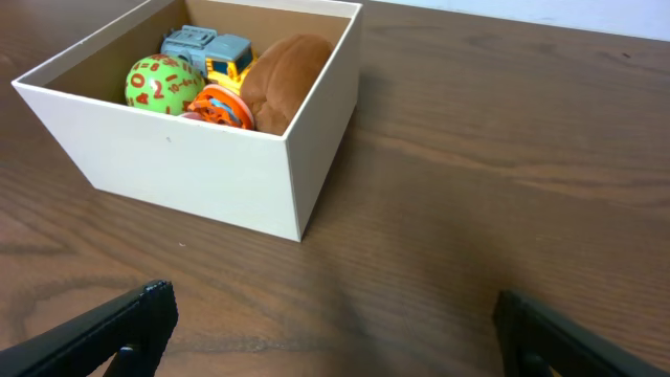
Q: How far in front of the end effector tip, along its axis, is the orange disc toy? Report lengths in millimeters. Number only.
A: 192
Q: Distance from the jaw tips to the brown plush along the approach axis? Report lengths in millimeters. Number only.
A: 201
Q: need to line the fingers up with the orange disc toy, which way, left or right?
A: left
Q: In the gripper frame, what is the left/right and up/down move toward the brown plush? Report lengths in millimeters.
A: left: 37, up: 43
